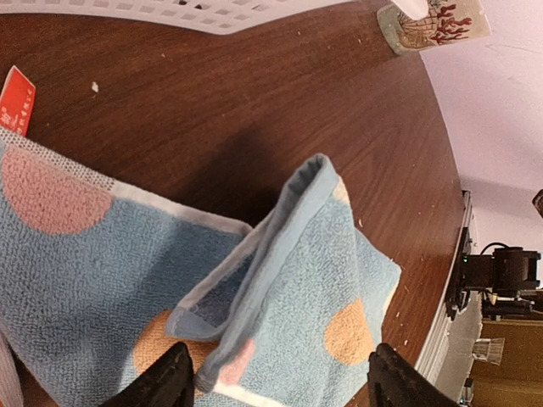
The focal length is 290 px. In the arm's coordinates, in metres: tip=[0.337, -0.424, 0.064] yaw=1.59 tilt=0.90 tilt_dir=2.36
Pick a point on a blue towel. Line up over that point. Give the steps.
Blue towel: at (115, 271)
Spot straight below the gripper: (249, 346)
Error right in the picture ≈ -0.049 m
Error up in the picture ≈ 0.030 m
Picture right, in the arm's axes = (cos(yaw), sin(yaw)) = (cos(1.59), sin(1.59)) = (-0.019, 1.000)
Picture up, in the arm's axes = (-sin(yaw), cos(yaw)) = (-1.000, -0.019)
Move = error right × picture right + error up × picture up = -0.049 × (-0.019, 1.000) + 0.030 × (-1.000, -0.019) = (-0.029, -0.050) m
Target = tip + move = (0.337, -0.424) + (-0.029, -0.050) = (0.308, -0.474) m
Length of the move = √((-0.029)² + (-0.050)²) = 0.058 m
Lined up before moving (within 0.02 m)? 0.058 ≥ 0.02, so no
